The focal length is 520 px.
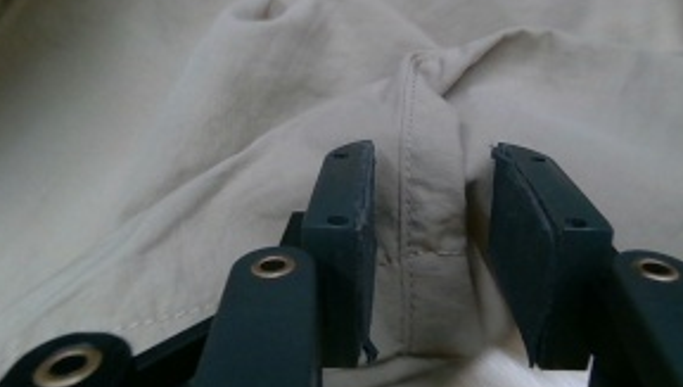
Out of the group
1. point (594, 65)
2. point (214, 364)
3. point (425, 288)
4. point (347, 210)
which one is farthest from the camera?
point (594, 65)

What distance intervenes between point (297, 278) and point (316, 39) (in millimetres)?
109

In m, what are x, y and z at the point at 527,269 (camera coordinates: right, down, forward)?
(0.031, 0.012, 0.083)

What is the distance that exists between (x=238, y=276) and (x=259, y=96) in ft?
0.298

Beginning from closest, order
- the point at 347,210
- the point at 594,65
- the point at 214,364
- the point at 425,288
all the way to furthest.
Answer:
1. the point at 214,364
2. the point at 347,210
3. the point at 425,288
4. the point at 594,65

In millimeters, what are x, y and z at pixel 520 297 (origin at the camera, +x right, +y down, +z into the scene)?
(30, 18, 86)

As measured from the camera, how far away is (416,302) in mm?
109

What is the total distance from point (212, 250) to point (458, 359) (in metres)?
0.060

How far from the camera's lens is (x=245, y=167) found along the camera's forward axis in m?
0.136

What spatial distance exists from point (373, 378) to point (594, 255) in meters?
0.055

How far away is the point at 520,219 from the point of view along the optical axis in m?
0.086

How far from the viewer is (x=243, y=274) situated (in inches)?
2.81

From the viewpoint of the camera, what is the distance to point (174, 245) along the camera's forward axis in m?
0.124

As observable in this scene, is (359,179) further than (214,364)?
Yes

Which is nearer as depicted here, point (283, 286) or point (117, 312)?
point (283, 286)

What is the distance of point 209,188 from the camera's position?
0.132m

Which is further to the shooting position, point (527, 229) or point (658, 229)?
point (658, 229)

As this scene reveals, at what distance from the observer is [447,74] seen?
14.6cm

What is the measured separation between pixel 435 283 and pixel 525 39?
0.089 m

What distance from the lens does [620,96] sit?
0.145m

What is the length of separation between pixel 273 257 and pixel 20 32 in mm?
143

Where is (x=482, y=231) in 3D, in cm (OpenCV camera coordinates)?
(3.3, 0.9, 11.8)

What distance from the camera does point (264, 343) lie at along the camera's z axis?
5.9 centimetres
